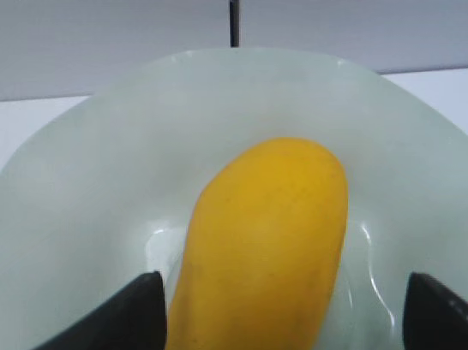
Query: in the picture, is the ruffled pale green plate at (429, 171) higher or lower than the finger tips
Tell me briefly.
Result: In the picture, the ruffled pale green plate at (429, 171) appears higher than the finger tips.
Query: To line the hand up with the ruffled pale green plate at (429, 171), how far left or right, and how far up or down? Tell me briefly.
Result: Approximately 2.4 inches right and 0.8 inches up.
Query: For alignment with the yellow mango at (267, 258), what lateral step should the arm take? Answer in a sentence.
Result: That's 0.2 inches left.
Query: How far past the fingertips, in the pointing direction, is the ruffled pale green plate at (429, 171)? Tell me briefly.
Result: Something like 2.8 inches.
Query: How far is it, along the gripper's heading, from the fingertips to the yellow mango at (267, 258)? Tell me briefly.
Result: About 1.5 inches.
